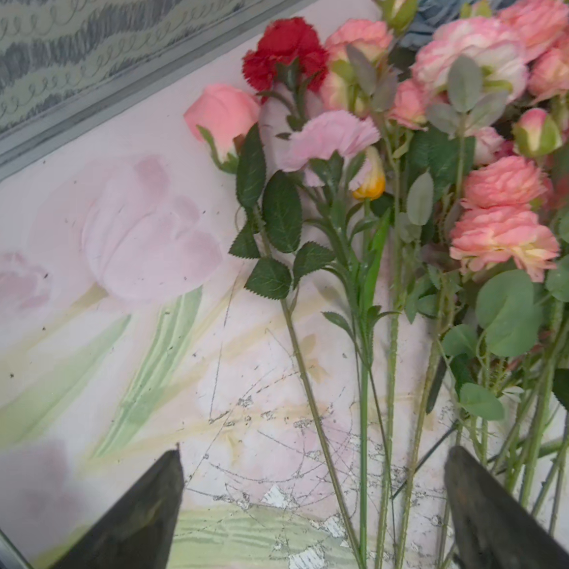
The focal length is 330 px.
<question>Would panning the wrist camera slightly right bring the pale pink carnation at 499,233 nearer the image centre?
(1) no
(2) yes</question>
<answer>(2) yes</answer>
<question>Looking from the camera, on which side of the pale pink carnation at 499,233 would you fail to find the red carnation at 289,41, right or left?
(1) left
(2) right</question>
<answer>(2) right</answer>
